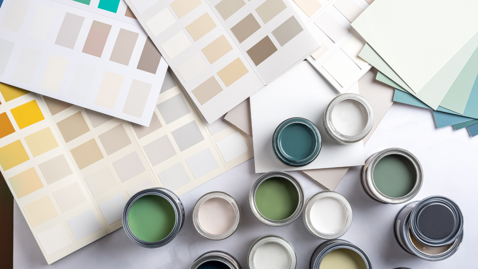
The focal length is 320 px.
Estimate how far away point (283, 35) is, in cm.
38.4
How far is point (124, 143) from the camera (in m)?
0.396
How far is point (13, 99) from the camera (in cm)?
39.6
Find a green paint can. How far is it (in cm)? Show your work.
Position in the image: (392, 176)
Edge pixels: (361, 179), (422, 173)
Apparent span = sqrt((422 - 361)**2 + (179 - 173)**2) = 61 px
Real span ~ 7.2 cm
Depth = focal length * real span / apparent span = 320 * 7.2 / 61 = 37.8 cm
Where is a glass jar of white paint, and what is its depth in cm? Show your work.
Position in the image: (348, 118)
Edge pixels: (330, 137), (366, 99)
Apparent span = sqrt((366 - 330)**2 + (137 - 99)**2) = 52 px
Real span ~ 6.0 cm
Depth = focal length * real span / apparent span = 320 * 6.0 / 52 = 36.9 cm
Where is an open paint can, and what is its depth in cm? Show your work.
Position in the image: (429, 228)
Edge pixels: (393, 231), (462, 225)
Apparent span = sqrt((462 - 393)**2 + (231 - 225)**2) = 69 px
Real span ~ 7.7 cm
Depth = focal length * real span / apparent span = 320 * 7.7 / 69 = 35.7 cm
